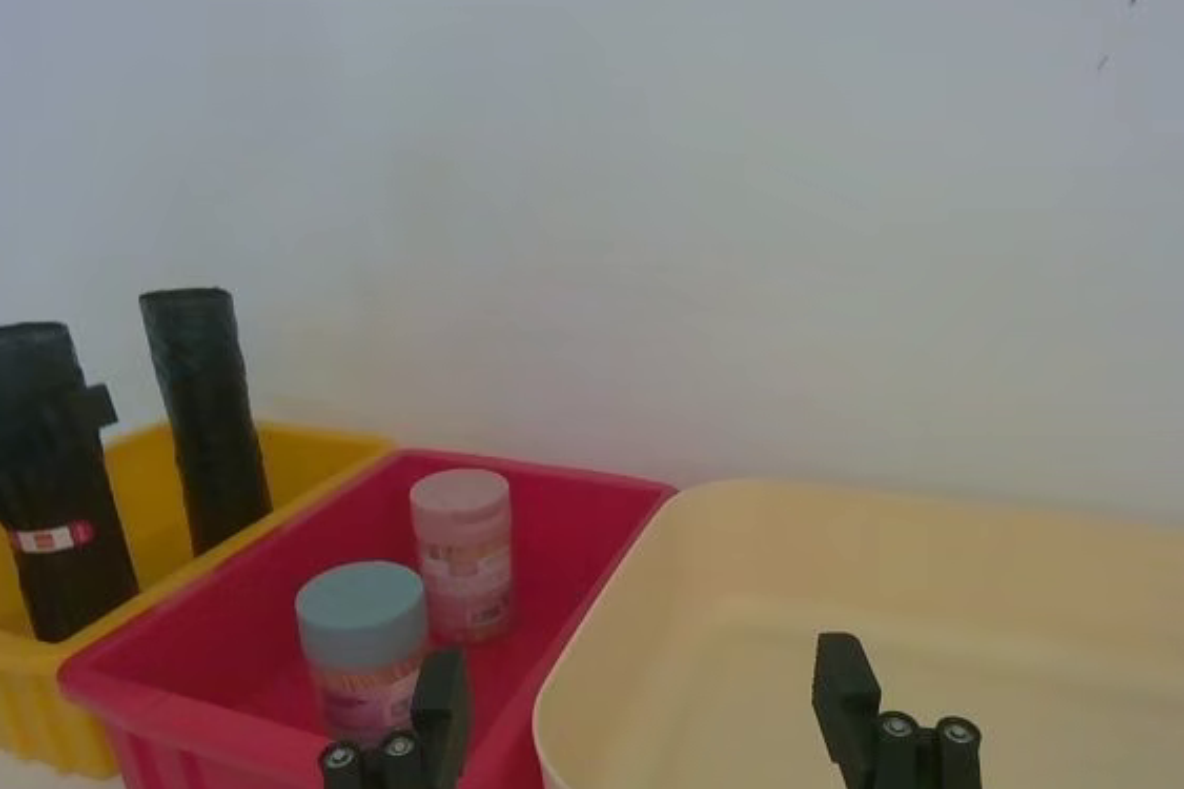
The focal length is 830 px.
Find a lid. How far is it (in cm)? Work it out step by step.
Position in the image: (360, 611)
Edges: (299, 622), (424, 609)
Span in the image = sqrt((424 - 299)^2 + (622 - 609)^2) = 126 px
True span ≈ 4.6 cm
Depth = focal length * true span / span in the image = 830 * 4.6 / 126 = 30.3 cm
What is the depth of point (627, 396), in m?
0.501
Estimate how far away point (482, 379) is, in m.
0.528
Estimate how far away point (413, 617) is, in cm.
31.4
